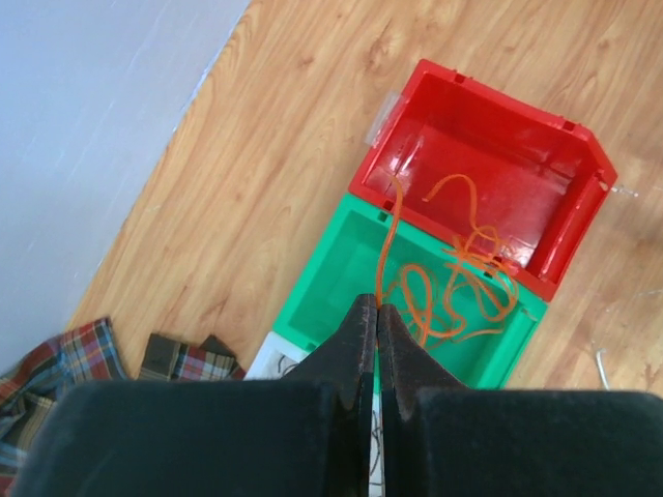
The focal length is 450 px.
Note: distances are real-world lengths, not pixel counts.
The distance from the spot at pixel (154,418) to the spot at pixel (597,210) is 38 cm.
Relative to the camera, the spot at pixel (518,163) sits at a depth of 39 cm.
The segment joining the spot at pixel (518,163) and the spot at pixel (81,376) has a length of 46 cm.
Judging by eye, the spot at pixel (81,376) is 46 cm from the camera.
From the camera's viewpoint, the closer of the spot at pixel (625,315) and the spot at pixel (154,418) is the spot at pixel (154,418).
